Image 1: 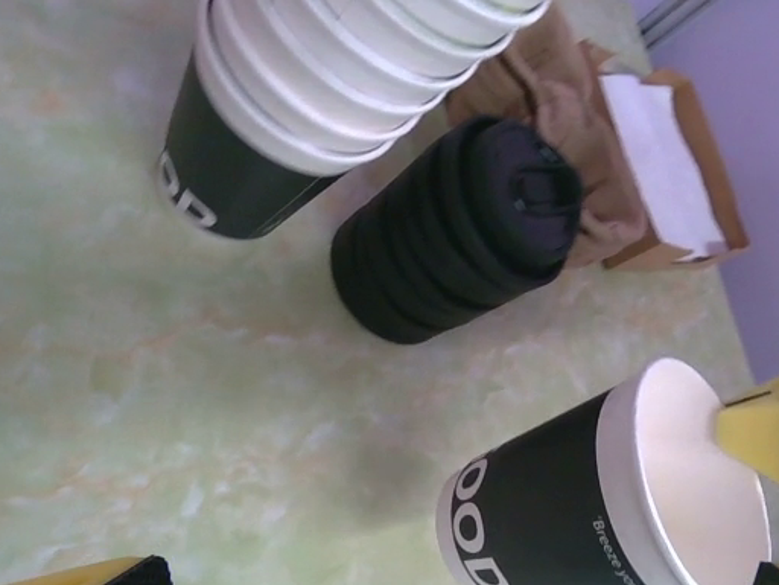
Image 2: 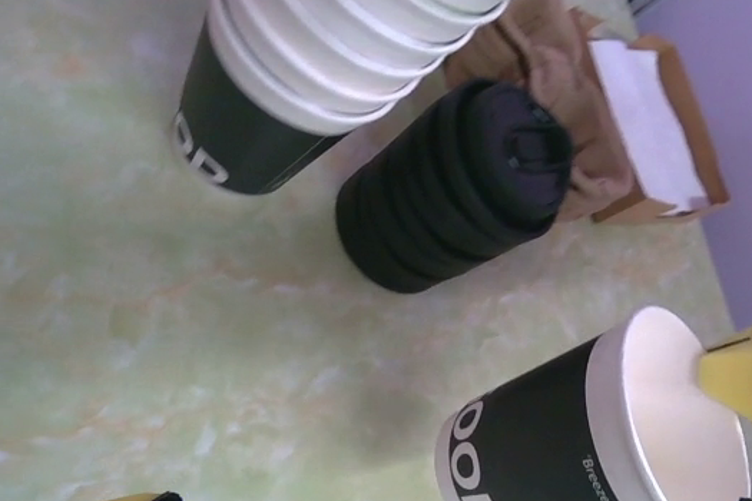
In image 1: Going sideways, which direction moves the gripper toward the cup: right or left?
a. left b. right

b. right

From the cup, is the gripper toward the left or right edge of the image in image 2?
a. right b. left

b. left

